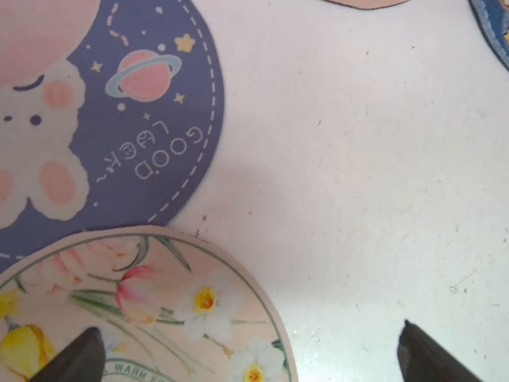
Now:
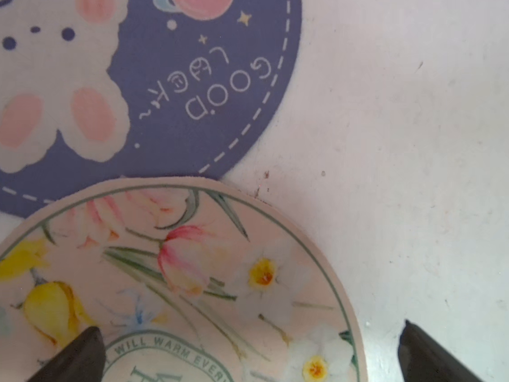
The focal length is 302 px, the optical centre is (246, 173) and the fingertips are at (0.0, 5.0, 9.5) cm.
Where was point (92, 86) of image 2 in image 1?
[56, 159]
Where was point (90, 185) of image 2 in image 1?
[56, 240]
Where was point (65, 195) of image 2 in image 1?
[35, 250]
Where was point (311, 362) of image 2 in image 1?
[250, 369]
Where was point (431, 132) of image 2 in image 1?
[332, 172]
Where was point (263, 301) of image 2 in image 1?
[207, 322]
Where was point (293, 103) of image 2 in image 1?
[222, 160]
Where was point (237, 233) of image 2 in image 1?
[182, 268]
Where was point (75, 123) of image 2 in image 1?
[42, 191]
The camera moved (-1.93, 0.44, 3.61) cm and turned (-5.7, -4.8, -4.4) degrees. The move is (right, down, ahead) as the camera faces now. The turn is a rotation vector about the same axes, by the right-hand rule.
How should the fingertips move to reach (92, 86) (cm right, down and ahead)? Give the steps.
In image 1: (56, 159)
Lens distortion: small, but non-square pixels can throw off triangulation
Estimated depth ≈ 12.5 cm
Right of the camera ≈ -6.4 cm
Down from the camera ≈ -3.4 cm
From the fingertips = (right, down, depth) − fingertips = (-6.4, -3.4, 12.5) − (0.0, 5.0, 9.5) = (-6.4, -8.4, 3.0) cm
Would the fingertips close on that exact spot? no
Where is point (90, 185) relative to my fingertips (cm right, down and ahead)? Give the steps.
In image 1: (56, 240)
Lens distortion: small
Corrected for the turn = (56, 240) rotated by (5.7, 4.8, 4.4) degrees = (89, 194)
Parallax in y = 194 − 185 = 9 px, too small to triangulate
Estimated depth ≈ 12.4 cm
Right of the camera = (x − centre x) × depth / focal length = (90 − 246) × 12.4 / 302 = -6.4 cm
Down from the camera = (y − centre y) × depth / focal length = (185 − 173) × 12.4 / 302 = 0.5 cm
From the fingertips = (right, down, depth) − fingertips = (-6.4, 0.5, 12.4) − (0.0, 5.0, 9.5) = (-6.4, -4.5, 2.9) cm
Would the fingertips close on that exact spot? no
